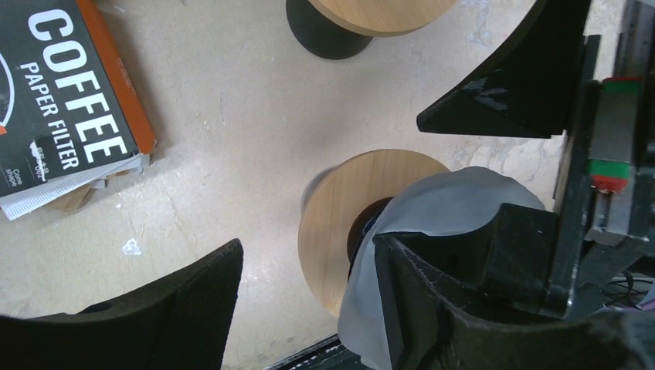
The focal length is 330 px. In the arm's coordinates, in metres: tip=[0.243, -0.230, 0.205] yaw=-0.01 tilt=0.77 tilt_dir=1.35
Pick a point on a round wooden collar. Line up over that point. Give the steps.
Round wooden collar: pixel (378, 173)
Where the gripper would land: (301, 220)
Offset right in the picture ≈ 0.048 m
Offset up in the picture ≈ 0.027 m
Picture right, in the arm's axes = (cos(yaw), sin(yaw)) = (cos(-0.01), sin(-0.01)) = (1.000, -0.010)
Picture up, in the arm's axes = (-sin(yaw), cos(yaw)) = (0.010, 1.000)
Move = offset right × picture right + offset up × picture up = 0.048 × (1.000, -0.010) + 0.027 × (0.010, 1.000) = (0.048, 0.027) m
Goal = tip + move = (0.243, -0.230) + (0.048, 0.027) = (0.291, -0.203) m
Length of the move = √(0.048² + 0.027²) = 0.055 m
Lined up before the move (within 0.02 m)? 0.055 ≥ 0.02, so no
